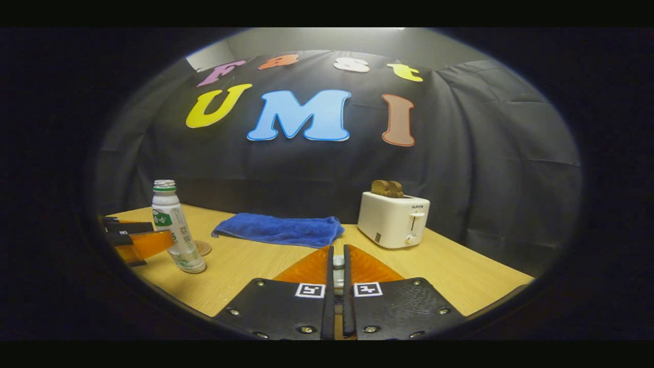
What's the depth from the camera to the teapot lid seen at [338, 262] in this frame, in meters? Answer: I'd estimate 0.11 meters.
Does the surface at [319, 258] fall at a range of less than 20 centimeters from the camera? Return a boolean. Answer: True
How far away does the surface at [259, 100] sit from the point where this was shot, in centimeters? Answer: The depth is 43 centimeters.
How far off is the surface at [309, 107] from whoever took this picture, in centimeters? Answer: About 45 centimeters from the camera.
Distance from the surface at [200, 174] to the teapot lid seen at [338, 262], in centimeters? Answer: Straight line: 69 centimeters.
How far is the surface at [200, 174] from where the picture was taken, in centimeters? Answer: I'd say 48 centimeters.
